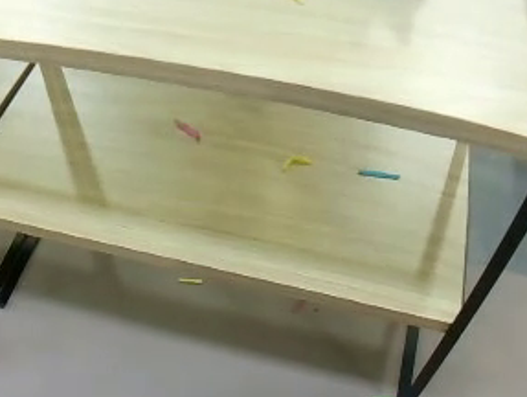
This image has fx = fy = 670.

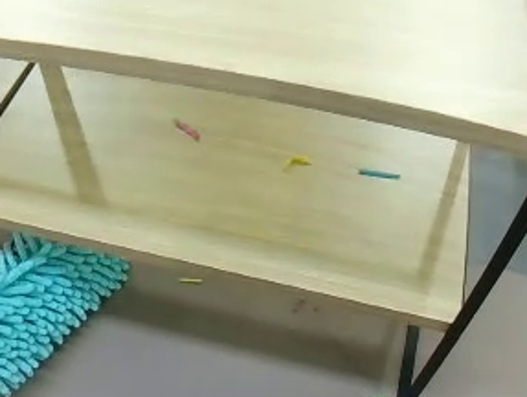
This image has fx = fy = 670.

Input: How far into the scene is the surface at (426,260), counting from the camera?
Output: 47.2 cm or so.
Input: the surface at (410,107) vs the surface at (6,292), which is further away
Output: That would be the surface at (6,292).
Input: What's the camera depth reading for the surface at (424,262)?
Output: Estimated at 47.2 cm.
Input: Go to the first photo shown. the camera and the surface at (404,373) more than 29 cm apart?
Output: yes
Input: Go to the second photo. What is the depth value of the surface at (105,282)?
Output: 60.0 cm or so.
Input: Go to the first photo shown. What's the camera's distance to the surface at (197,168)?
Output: The camera is 51.6 cm from the surface at (197,168).
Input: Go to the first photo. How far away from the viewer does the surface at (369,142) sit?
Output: Estimated at 54.2 cm.
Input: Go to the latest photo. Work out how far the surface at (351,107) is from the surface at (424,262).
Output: Straight line: 19.2 cm.
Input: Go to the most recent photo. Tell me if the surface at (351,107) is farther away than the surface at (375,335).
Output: no
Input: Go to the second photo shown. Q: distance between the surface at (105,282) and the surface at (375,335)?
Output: ~25.9 cm
